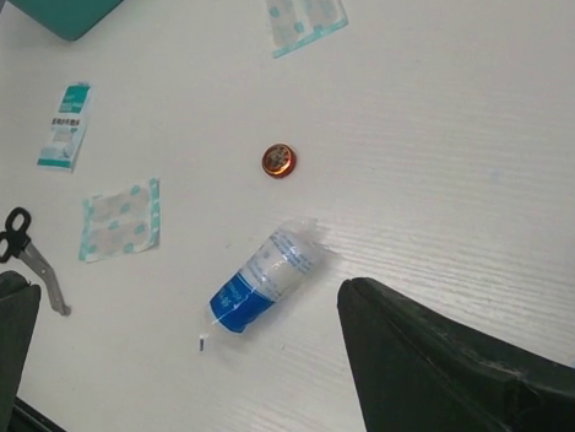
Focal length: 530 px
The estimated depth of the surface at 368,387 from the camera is 5.2 in.
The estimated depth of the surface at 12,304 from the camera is 4.8 in.
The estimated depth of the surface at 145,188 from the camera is 18.2 in.
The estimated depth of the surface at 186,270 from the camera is 16.6 in.
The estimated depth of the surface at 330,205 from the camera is 15.4 in.
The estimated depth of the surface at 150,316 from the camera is 16.7 in.
